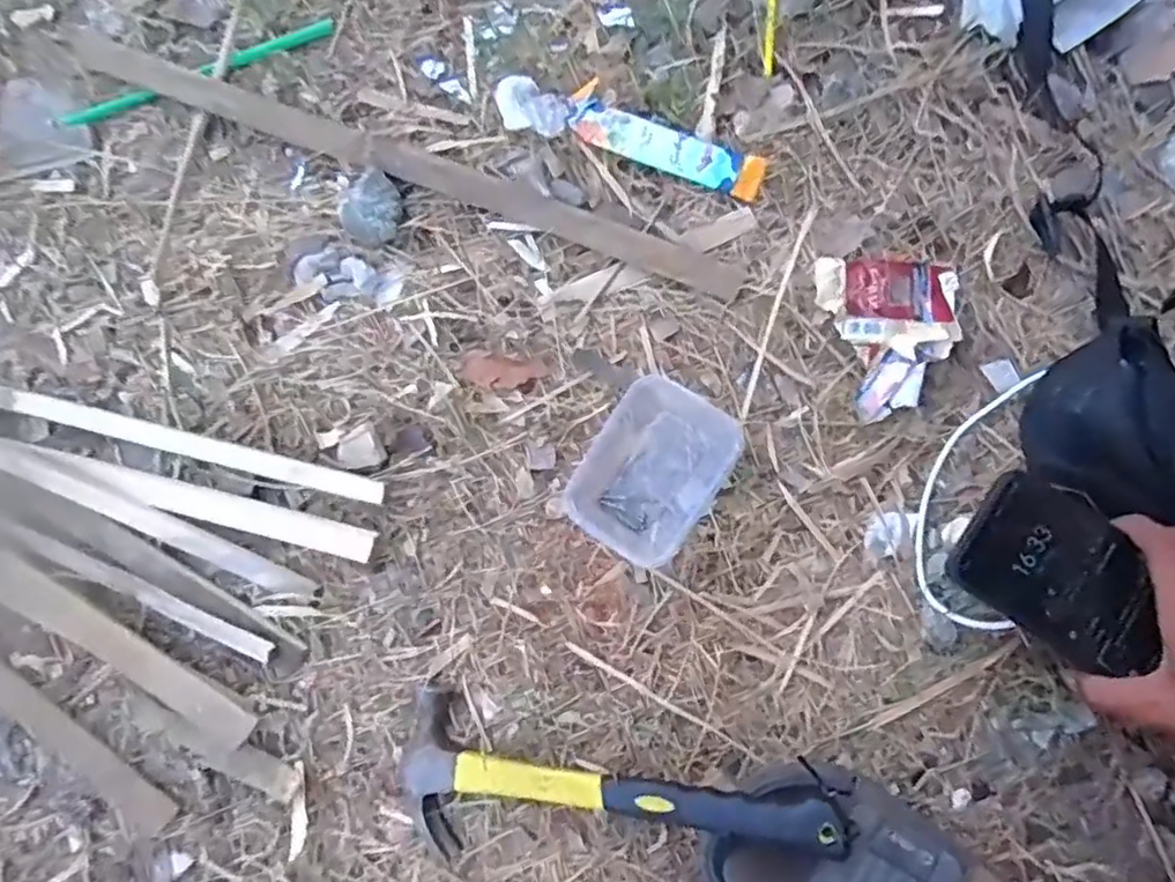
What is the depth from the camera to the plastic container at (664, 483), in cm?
48.8
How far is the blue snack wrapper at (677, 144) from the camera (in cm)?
54.7
